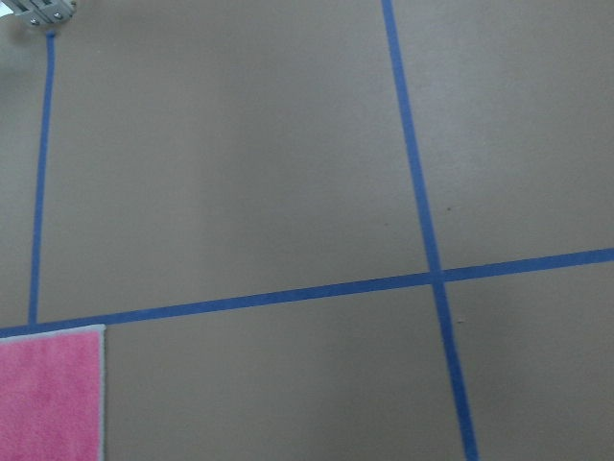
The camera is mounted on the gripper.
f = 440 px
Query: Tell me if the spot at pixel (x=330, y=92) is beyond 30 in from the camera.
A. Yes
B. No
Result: B. No
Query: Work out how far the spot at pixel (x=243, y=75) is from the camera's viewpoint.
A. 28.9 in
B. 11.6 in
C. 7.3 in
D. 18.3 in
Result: D. 18.3 in
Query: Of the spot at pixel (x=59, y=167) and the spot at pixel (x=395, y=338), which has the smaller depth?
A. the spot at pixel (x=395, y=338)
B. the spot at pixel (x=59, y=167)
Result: A. the spot at pixel (x=395, y=338)
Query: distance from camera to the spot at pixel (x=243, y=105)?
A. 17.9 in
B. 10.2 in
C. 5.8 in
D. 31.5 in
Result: A. 17.9 in
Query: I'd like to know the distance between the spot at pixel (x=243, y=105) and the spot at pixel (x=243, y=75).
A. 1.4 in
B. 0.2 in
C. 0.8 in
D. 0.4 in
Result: A. 1.4 in
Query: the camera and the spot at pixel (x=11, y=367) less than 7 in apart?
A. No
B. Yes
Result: A. No
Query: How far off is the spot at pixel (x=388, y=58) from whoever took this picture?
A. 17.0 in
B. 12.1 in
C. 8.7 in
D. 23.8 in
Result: A. 17.0 in
